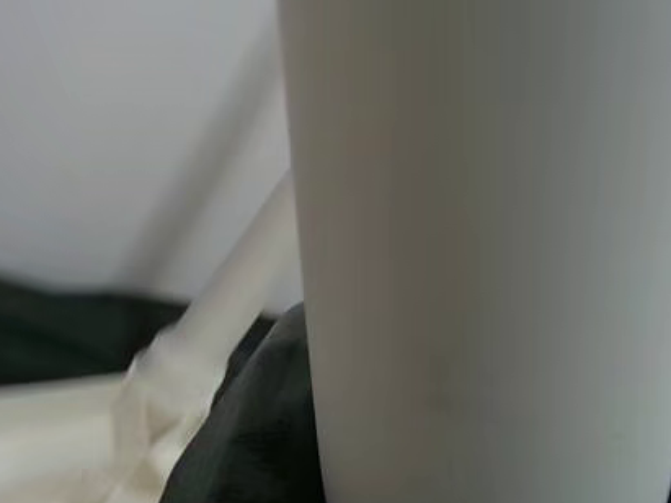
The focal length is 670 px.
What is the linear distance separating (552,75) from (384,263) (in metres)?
0.02

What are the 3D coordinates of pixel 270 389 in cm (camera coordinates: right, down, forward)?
(-0.6, 1.4, 6.6)

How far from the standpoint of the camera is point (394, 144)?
5.5 centimetres

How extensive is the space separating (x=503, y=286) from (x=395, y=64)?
20mm

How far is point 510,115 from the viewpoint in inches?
2.03

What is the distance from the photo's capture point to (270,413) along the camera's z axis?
0.209ft

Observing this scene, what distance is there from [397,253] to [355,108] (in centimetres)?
1.3

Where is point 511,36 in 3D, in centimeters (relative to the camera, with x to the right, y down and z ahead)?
(1.3, -1.6, 5.0)

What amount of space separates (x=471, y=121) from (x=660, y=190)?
0.055 feet

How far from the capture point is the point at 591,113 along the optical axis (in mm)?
51

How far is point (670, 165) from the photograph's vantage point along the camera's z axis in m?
0.05

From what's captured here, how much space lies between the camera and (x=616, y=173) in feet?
0.17

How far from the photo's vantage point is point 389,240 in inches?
2.26

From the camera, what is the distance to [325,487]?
0.06 metres

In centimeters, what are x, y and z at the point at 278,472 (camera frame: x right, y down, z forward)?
(-0.5, 1.9, 5.8)

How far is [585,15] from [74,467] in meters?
0.36

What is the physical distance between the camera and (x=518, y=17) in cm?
4.9

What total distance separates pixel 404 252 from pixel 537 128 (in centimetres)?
1.5
